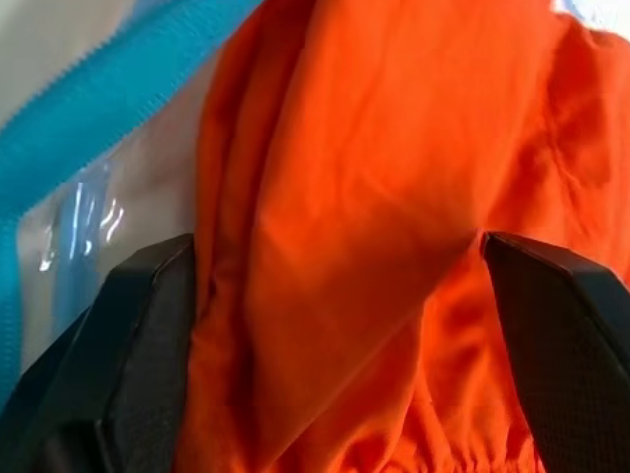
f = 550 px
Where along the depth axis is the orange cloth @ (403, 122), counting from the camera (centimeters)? 9.8
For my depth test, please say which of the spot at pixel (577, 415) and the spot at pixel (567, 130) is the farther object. spot at pixel (567, 130)
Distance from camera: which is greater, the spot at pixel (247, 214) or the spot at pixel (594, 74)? spot at pixel (594, 74)
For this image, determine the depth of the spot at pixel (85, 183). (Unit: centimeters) 9.5
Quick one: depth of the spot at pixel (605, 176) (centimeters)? 13.4
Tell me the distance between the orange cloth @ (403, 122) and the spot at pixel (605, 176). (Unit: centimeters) 6.5
